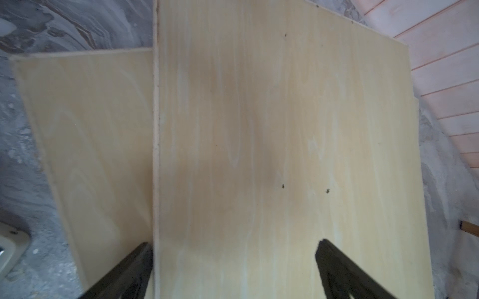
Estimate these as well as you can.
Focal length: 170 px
In this wrist-cam shot, is the board at pixel (287, 152) on the left or the right side of the fingers? Use a full sentence.
=> Relative to the end effector, the board at pixel (287, 152) falls on the right.
Quick one: depth of the board at pixel (287, 152)? Round it. Use a full sentence.
=> The camera's distance to the board at pixel (287, 152) comes out to 0.13 m.
